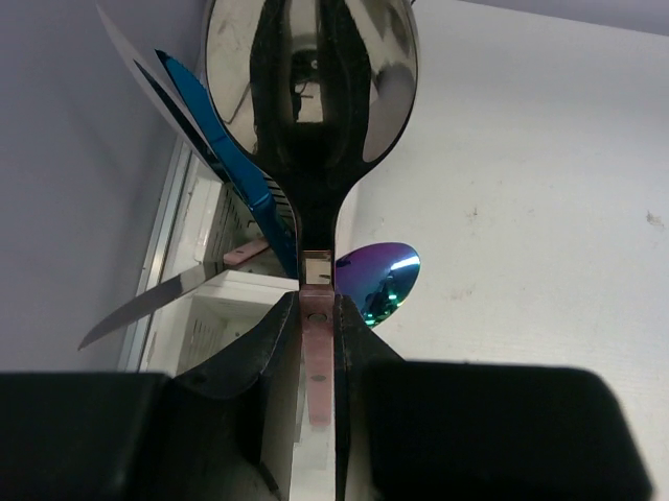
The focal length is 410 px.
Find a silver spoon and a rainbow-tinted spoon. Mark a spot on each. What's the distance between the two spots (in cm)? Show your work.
Silver spoon: at (314, 94), depth ≈ 10.3 cm
Rainbow-tinted spoon: at (378, 278), depth ≈ 21.3 cm
Gap in the image plane ≈ 6.0 cm
Depth gap = 21.3 - 10.3 = 11.0 cm
Distance = √(gap in the image plane² + depth gap²) = √(6.0² + 11.0²) = 12.5 cm
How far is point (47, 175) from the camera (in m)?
0.26
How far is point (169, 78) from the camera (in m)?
0.23
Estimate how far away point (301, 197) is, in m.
0.12
